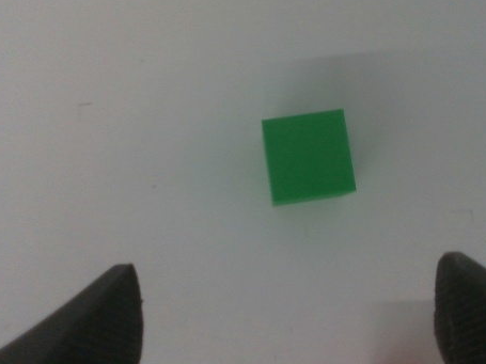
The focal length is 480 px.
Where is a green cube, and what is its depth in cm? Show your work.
Position in the image: (304, 138)
Edges: (301, 115), (314, 198)
Size in the image = sqrt((314 - 301)^2 + (198 - 115)^2) = 84 px
Real size ≈ 4.8 cm
Depth = focal length * real size / size in the image = 480 * 4.8 / 84 = 27.4 cm
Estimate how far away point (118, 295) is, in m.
0.102
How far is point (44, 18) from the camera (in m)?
0.344
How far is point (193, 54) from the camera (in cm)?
34.1
